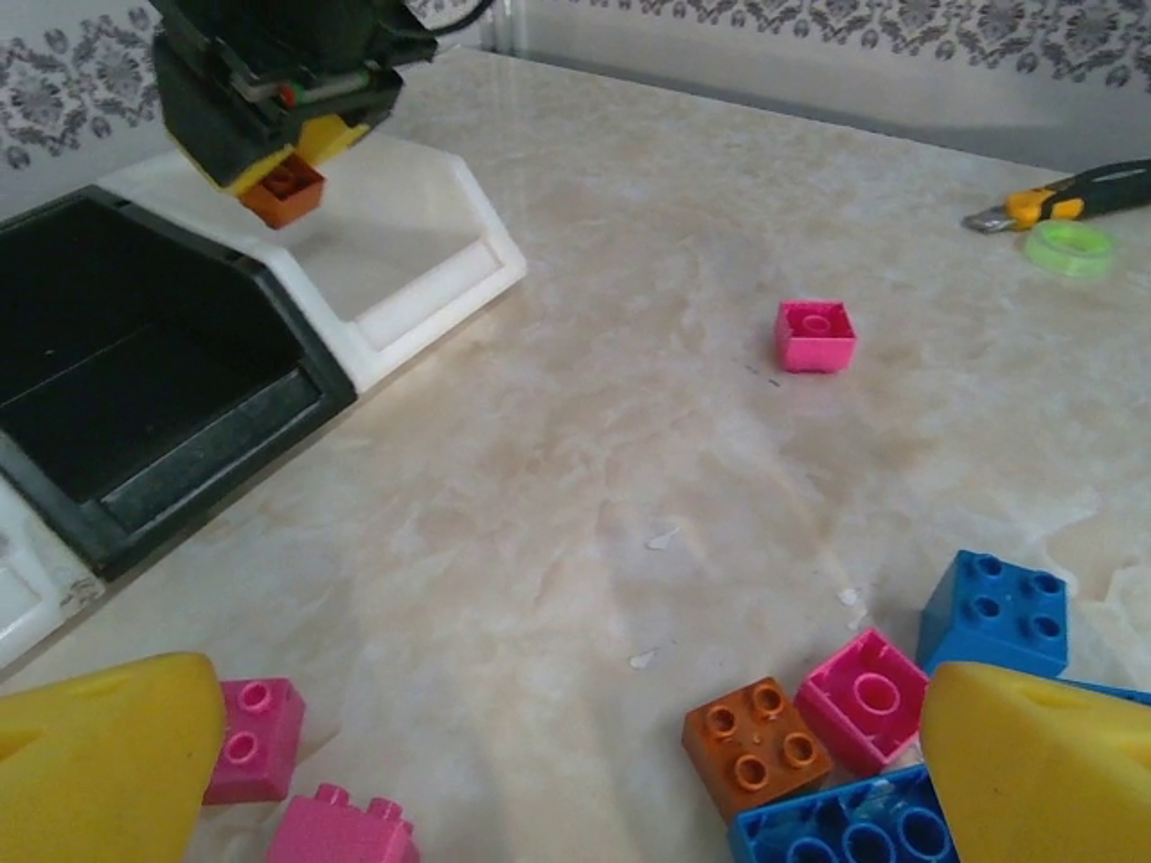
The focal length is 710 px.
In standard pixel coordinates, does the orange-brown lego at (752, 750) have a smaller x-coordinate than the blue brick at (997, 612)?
Yes.
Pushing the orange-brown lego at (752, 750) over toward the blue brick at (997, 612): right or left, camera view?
Right.
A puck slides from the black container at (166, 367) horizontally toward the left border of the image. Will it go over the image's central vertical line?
No.
